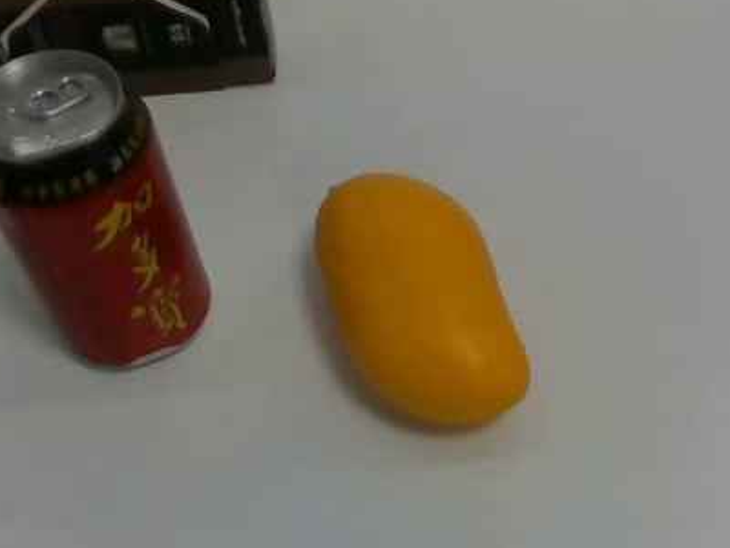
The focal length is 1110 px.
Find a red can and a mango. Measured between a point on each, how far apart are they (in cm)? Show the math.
Red can: pixel (90, 205), depth ≈ 38.0 cm
Mango: pixel (422, 298), depth ≈ 40.0 cm
Offset in the image plane ≈ 11.7 cm
Depth offset = 40.0 - 38.0 = 2.0 cm
Straight-line distance = sqrt(offset in the image plane^2 + depth offset^2) = sqrt(11.7^2 + 2.0^2) = 11.9 cm
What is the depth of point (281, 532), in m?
0.398
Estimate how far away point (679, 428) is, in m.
0.420
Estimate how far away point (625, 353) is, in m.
0.445
